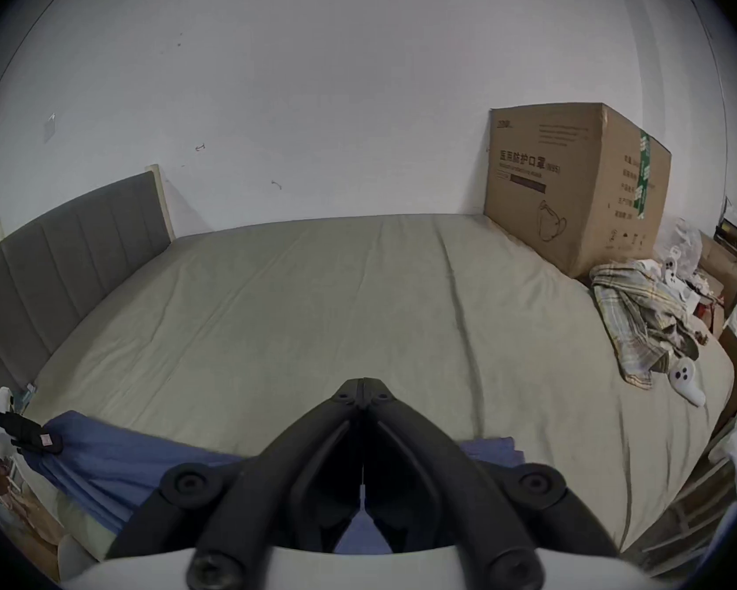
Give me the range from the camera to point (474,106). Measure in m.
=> 0.787 meters
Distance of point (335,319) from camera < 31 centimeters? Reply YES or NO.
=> NO
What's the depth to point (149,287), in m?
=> 0.564 meters
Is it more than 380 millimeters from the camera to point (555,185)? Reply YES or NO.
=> YES
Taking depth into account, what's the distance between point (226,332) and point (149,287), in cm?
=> 43.0 centimeters
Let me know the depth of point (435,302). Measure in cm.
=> 48.7 centimeters
